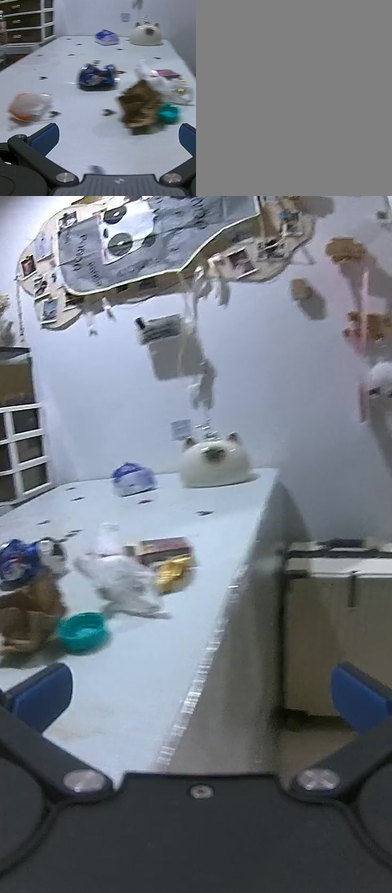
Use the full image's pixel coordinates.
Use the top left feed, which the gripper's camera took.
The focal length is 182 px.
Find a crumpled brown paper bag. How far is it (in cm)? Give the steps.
Location: (139, 107)
Edge pixels: (122, 119), (159, 93)
Size in pixels = sqrt((159 - 122)**2 + (119 - 93)**2) = 45 px
True size ~ 9.1 cm
Depth = focal length * true size / size in pixels = 182 * 9.1 / 45 = 36.8 cm
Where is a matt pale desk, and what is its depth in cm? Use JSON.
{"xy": [75, 119], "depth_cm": 35.3}
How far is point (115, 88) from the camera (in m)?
0.488
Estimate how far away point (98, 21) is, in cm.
110.3
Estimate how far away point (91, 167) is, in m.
0.245
